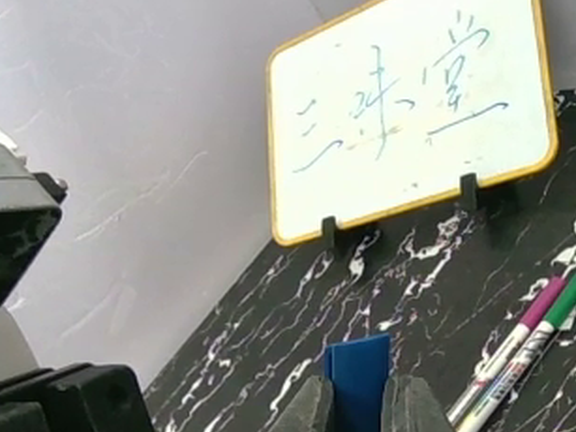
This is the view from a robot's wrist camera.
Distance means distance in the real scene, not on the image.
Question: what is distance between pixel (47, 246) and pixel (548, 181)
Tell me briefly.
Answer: Somewhere around 463 millimeters.

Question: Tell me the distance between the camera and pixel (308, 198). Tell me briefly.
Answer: The depth is 714 millimeters.

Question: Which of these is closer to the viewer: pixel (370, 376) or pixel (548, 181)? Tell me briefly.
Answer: I'd say pixel (370, 376).

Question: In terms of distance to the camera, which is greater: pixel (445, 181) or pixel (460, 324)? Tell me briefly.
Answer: Pixel (445, 181), it's more distant.

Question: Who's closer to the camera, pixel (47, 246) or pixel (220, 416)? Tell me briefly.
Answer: Should be pixel (220, 416).

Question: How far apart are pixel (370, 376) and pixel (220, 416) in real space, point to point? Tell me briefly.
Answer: Approximately 511 millimeters.

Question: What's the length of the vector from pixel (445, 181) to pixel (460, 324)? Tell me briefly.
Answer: Around 141 millimeters.

